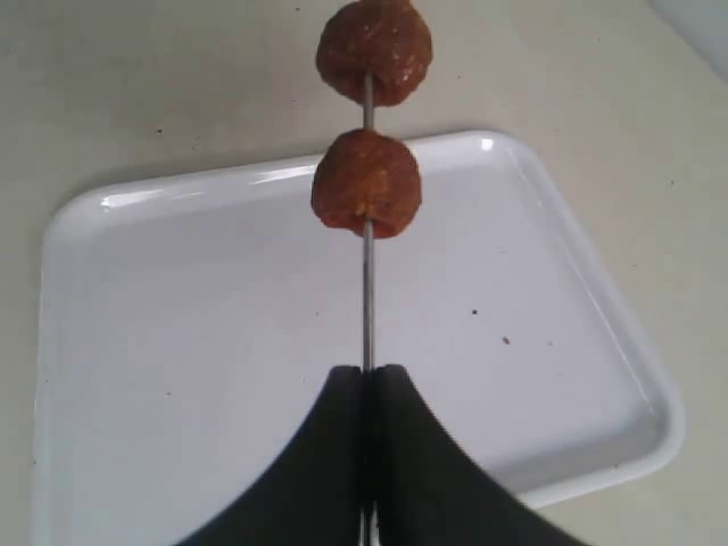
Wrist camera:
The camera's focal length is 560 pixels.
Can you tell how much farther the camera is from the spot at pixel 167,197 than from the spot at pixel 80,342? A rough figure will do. Around 4cm
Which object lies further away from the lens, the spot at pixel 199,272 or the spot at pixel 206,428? The spot at pixel 199,272
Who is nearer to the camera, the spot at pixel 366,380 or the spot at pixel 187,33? The spot at pixel 366,380
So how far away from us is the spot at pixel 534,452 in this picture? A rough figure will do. Around 24cm
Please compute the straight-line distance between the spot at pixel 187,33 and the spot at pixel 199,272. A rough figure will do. Around 19cm
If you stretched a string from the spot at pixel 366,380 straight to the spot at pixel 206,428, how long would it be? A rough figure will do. Around 15cm
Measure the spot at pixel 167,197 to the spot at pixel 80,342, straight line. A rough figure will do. Around 8cm
